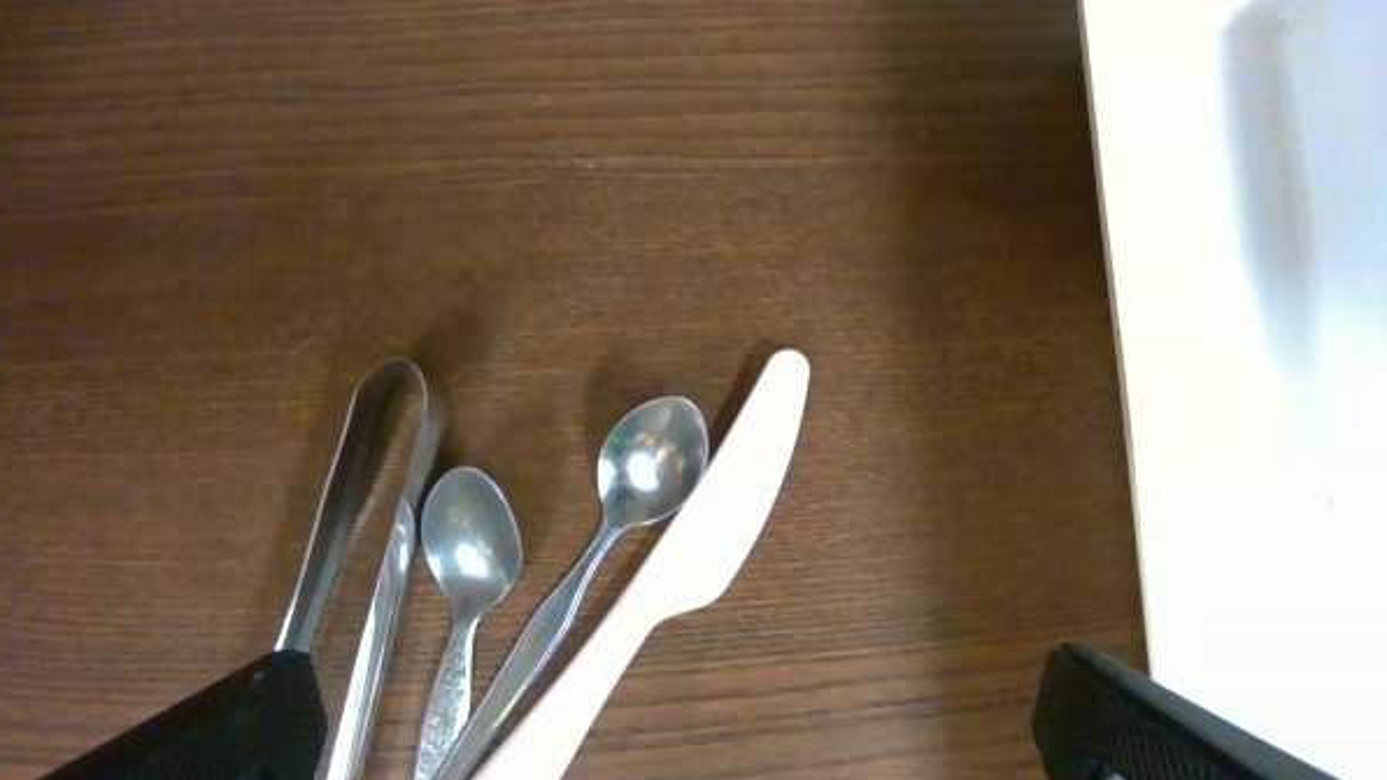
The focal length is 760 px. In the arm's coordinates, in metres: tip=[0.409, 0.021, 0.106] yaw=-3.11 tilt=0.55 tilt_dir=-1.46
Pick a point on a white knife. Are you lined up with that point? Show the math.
White knife: at (699, 555)
Going straight down, the gripper lands at: (698, 583)
Gap right in the picture: about 0.000 m
Gap up in the picture: about 0.008 m
Picture right, in the arm's axes = (cos(yaw), sin(yaw)) = (cos(-3.11), sin(-3.11)) = (-1.000, -0.032)
Picture up, in the arm's axes = (-sin(yaw), cos(yaw)) = (0.032, -1.000)
Move = gap right * picture right + gap up * picture up = 0.000 * (-1.000, -0.032) + 0.008 * (0.032, -1.000) = (0.000, -0.008) m
New position = tip + move = (0.409, 0.021) + (0.000, -0.008) = (0.409, 0.013) m
Distance to move = sqrt(0.000^2 + (-0.008)^2) = 0.008 m
Lined up (within 0.02 m)? 0.008 < 0.02, so yes
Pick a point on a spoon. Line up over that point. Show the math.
Spoon: at (473, 539)
Going straight down, the gripper lands at: (698, 583)
Gap right in the picture: about -0.058 m
Gap up in the picture: about 0.013 m
Picture right, in the arm's axes = (cos(yaw), sin(yaw)) = (cos(-3.11), sin(-3.11)) = (-1.000, -0.032)
Picture up, in the arm's axes = (-sin(yaw), cos(yaw)) = (0.032, -1.000)
Move = gap right * picture right + gap up * picture up = -0.058 * (-1.000, -0.032) + 0.013 * (0.032, -1.000) = (0.058, -0.011) m
New position = tip + move = (0.409, 0.021) + (0.058, -0.011) = (0.467, 0.010) m
Distance to move = sqrt(0.058^2 + (-0.011)^2) = 0.059 m
Already lined up (within 0.02 m)? 0.059 >= 0.02, so no
